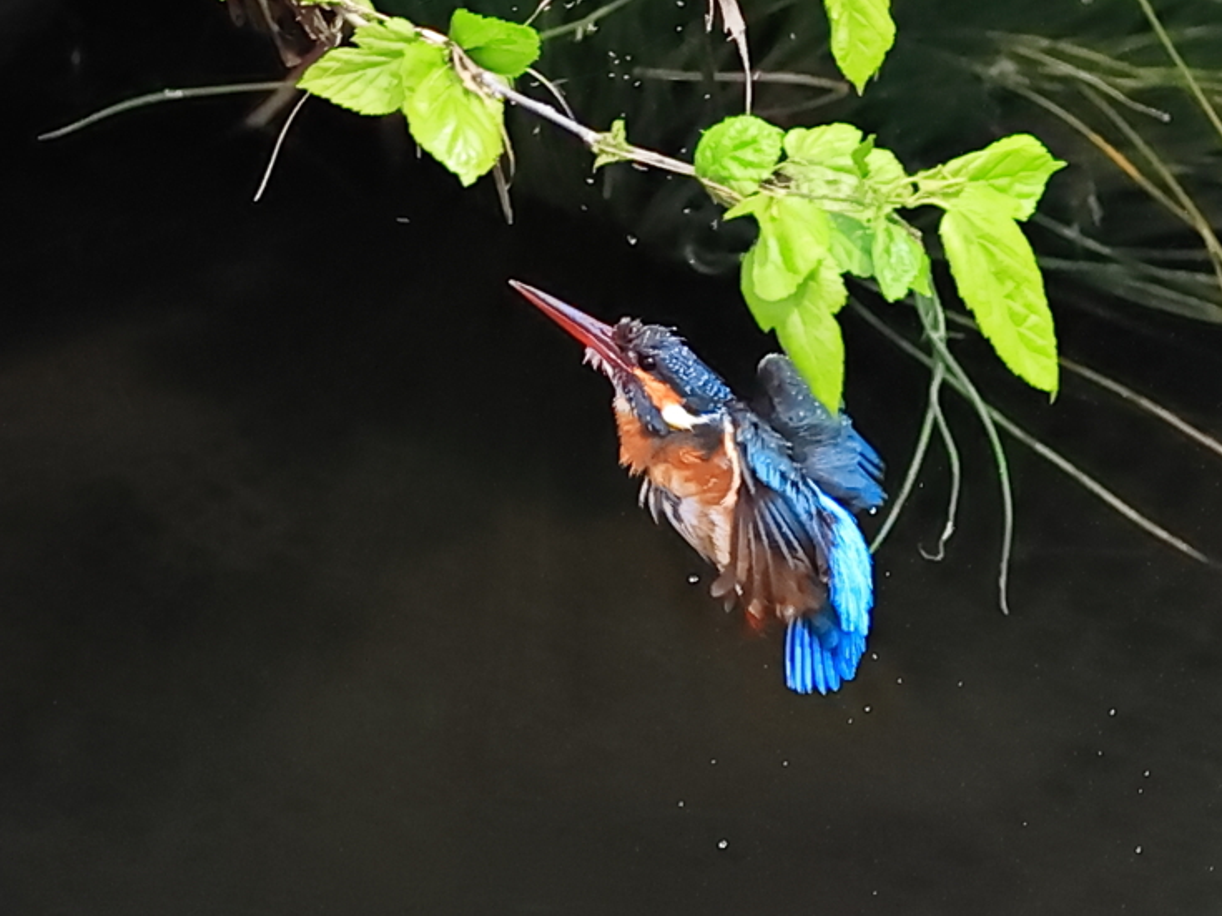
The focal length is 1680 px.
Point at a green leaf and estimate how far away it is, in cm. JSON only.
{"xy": [1000, 281], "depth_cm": 45.4}
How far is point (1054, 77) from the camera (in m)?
0.562
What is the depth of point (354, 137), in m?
0.549
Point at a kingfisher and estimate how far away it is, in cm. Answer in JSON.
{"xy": [747, 486], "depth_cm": 54.6}
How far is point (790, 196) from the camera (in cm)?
45.8
